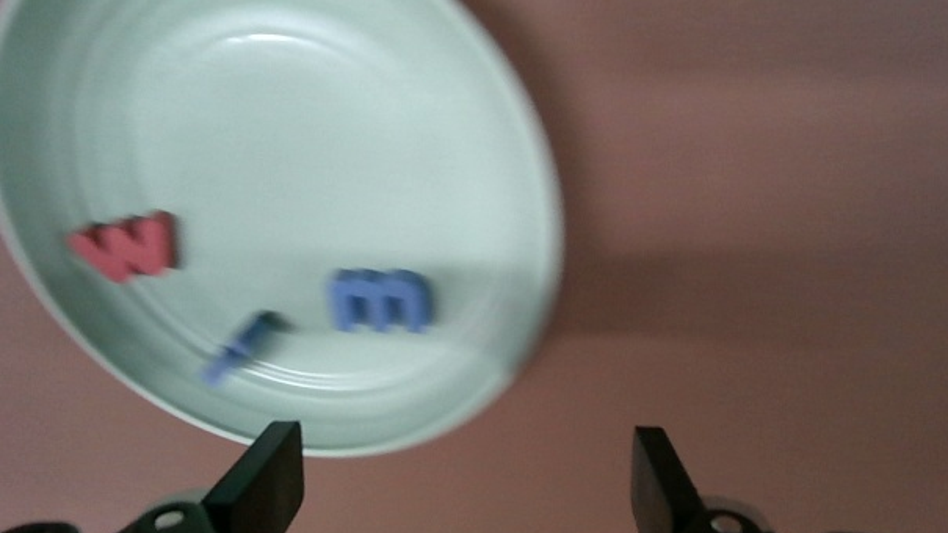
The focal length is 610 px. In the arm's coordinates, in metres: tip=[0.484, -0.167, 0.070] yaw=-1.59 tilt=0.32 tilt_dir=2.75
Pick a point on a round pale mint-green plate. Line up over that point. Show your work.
Round pale mint-green plate: pixel (282, 52)
Spot straight below the gripper: (495, 346)
Offset right in the picture ≈ -0.072 m
Offset up in the picture ≈ 0.100 m
Picture right, in the arm's axes = (cos(yaw), sin(yaw)) = (cos(-1.59), sin(-1.59)) = (-0.019, -1.000)
Picture up, in the arm's axes = (-sin(yaw), cos(yaw)) = (1.000, -0.019)
Move = offset right × picture right + offset up × picture up = -0.072 × (-0.019, -1.000) + 0.100 × (1.000, -0.019) = (0.101, 0.070) m
New position = tip + move = (0.484, -0.167) + (0.101, 0.070) = (0.585, -0.097) m
Distance to move = √(0.101² + 0.070²) = 0.123 m
Lined up before the move (within 0.02 m)? 0.123 ≥ 0.02, so no
